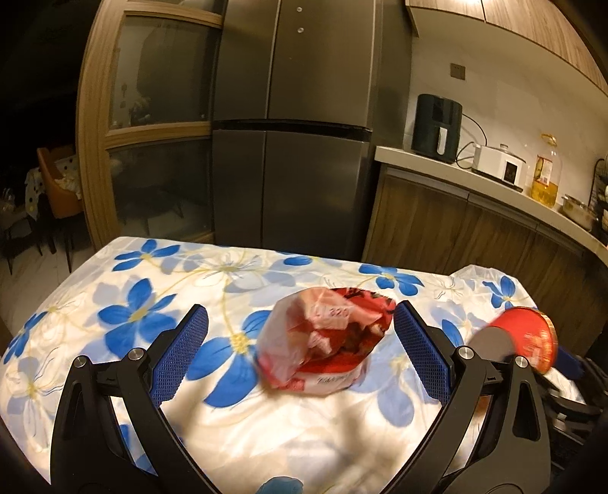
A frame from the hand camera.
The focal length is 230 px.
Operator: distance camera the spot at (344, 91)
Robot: Approximately 556mm
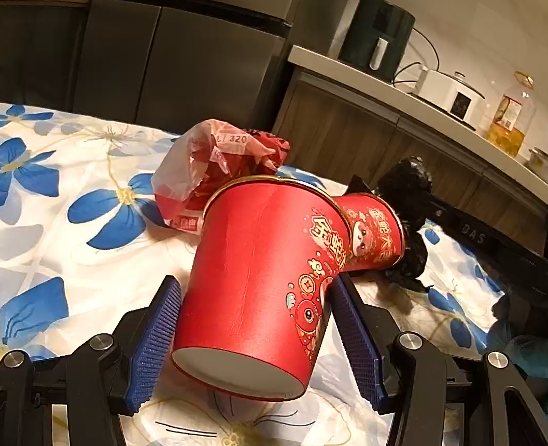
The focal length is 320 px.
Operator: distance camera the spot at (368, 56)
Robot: Approximately 933mm
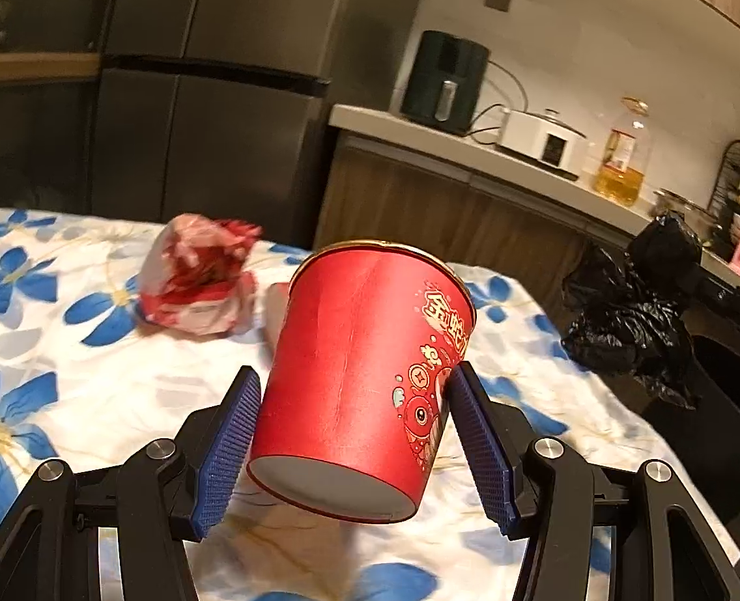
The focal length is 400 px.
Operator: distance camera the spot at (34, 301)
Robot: Approximately 219mm
